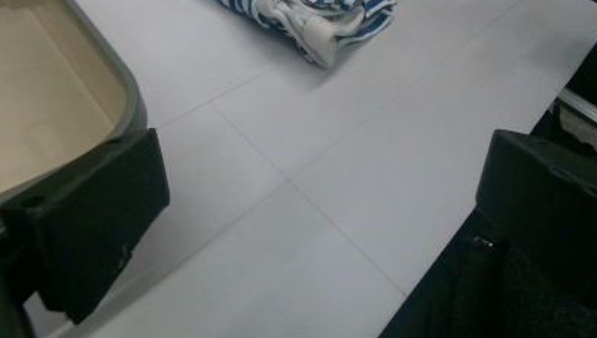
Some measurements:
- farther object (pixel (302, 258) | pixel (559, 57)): pixel (559, 57)
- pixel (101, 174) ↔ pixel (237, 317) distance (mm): 137
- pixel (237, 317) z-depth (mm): 177
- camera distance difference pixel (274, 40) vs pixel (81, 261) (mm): 250
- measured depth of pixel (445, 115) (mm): 295
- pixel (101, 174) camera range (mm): 66
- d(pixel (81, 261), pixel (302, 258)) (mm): 152
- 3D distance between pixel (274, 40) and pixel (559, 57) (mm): 340
